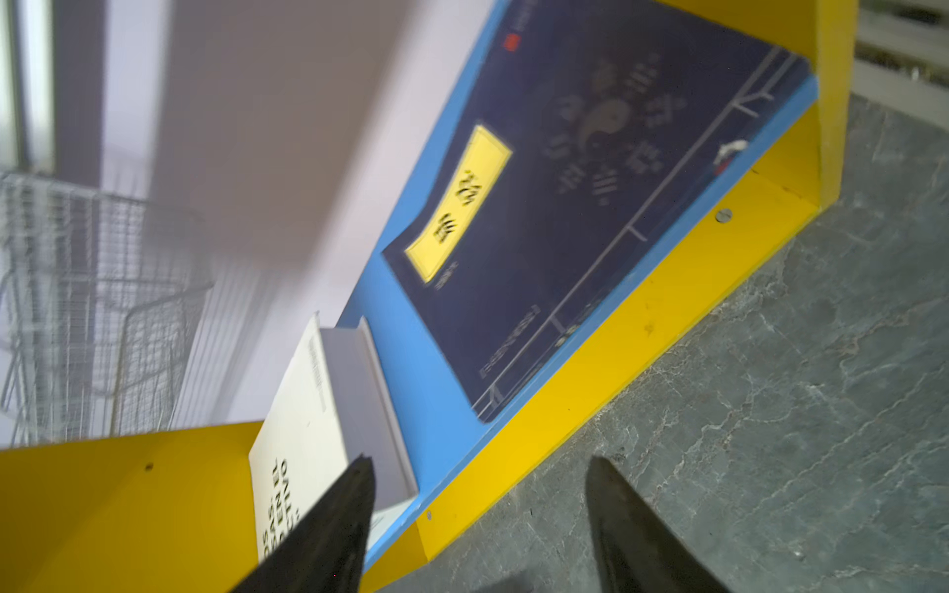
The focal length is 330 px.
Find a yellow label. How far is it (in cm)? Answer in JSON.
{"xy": [486, 155], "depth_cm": 19.5}
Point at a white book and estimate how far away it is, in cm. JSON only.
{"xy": [331, 421], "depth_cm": 22.9}
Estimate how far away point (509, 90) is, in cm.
18.4
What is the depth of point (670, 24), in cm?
12.8
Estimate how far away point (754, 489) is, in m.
0.209
